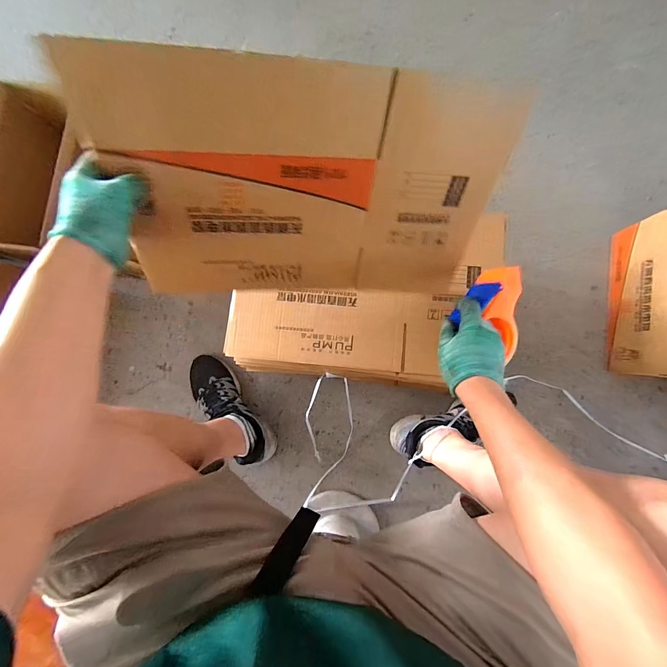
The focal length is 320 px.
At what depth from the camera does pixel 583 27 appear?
817mm

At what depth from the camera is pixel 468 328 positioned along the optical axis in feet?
1.436

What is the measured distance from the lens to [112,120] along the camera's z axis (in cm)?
33.6

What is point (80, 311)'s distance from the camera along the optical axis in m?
0.311

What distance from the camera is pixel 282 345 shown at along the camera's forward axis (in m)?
0.595

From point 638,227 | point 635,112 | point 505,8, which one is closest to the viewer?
point 638,227

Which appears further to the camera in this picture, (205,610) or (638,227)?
(638,227)

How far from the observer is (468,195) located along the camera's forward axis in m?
0.448

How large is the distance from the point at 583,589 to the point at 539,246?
2.325ft

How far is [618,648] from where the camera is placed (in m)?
0.224

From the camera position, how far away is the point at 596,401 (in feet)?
2.452

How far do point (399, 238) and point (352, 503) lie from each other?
1.978ft

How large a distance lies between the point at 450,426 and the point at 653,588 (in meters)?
0.397

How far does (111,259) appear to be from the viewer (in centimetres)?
34.9

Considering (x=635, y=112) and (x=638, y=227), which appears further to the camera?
(x=635, y=112)

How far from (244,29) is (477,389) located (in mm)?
1153

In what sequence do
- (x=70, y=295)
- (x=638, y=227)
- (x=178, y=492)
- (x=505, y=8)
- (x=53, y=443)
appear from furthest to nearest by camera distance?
(x=505, y=8)
(x=638, y=227)
(x=178, y=492)
(x=70, y=295)
(x=53, y=443)

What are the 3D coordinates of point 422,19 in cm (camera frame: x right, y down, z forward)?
(23.1, -81.3, 82.0)

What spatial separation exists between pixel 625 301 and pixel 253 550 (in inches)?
34.03

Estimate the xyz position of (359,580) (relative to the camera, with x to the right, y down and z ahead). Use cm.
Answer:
(3.0, 29.0, 37.1)

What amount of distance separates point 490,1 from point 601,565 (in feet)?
4.020

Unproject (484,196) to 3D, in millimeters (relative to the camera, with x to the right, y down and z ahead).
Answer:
(217, -196, 455)

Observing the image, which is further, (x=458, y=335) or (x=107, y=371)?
(x=107, y=371)
